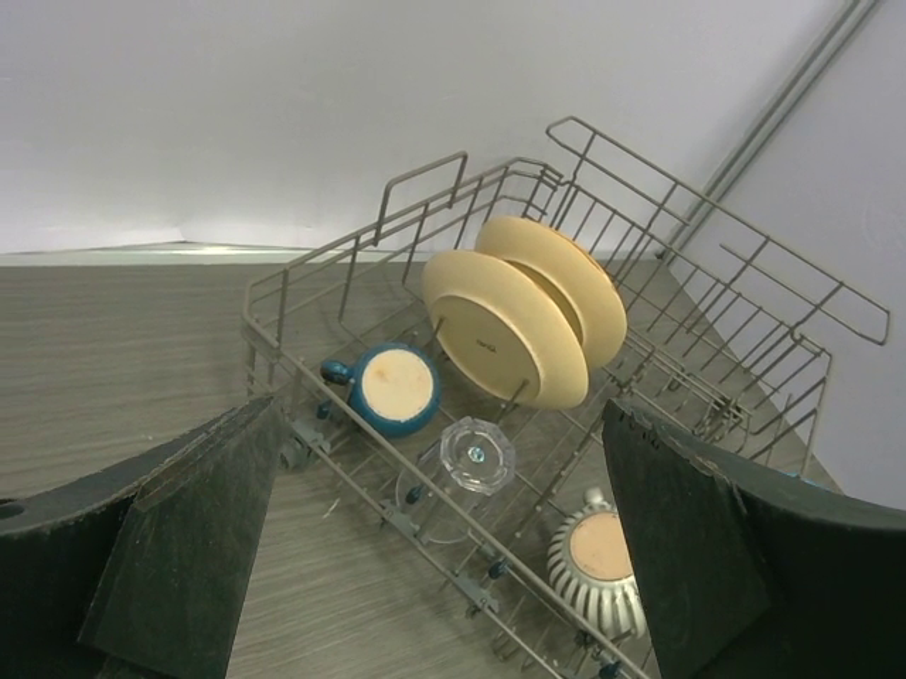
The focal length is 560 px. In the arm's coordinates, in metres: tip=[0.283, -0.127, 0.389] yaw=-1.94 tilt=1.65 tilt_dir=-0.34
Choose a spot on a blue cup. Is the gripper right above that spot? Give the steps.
Blue cup: pixel (394, 382)
Going straight down, the gripper lands: below the image
Error right in the image ≈ 0.030 m
Error up in the image ≈ 0.219 m
Image right, in the arm's axes = (cos(yaw), sin(yaw)) = (cos(-1.94), sin(-1.94)) = (-0.361, -0.933)
Image up, in the arm's axes = (-sin(yaw), cos(yaw)) = (0.933, -0.361)
Move = error right × image right + error up × image up = 0.030 × (-0.361, -0.933) + 0.219 × (0.933, -0.361) = (0.193, -0.107) m
Goal = tip + move = (0.283, -0.127) + (0.193, -0.107) = (0.476, -0.234) m
Distance to move = √(0.193² + (-0.107)²) = 0.221 m
Lined up (within 0.02 m)? 0.221 ≥ 0.02, so no
